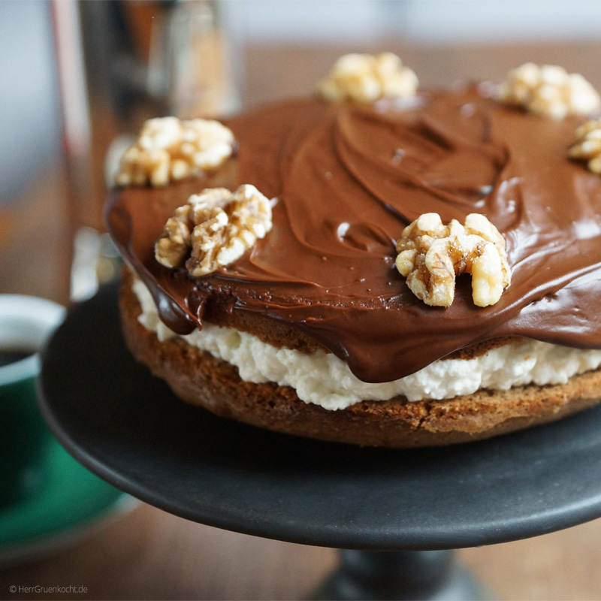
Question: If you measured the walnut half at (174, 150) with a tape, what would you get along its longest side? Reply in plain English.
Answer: The length of the walnut half at (174, 150) is about 3.0 cm.

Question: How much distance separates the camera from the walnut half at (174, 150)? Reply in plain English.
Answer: Judging by eye, the walnut half at (174, 150) is 31.3 cm from the camera.

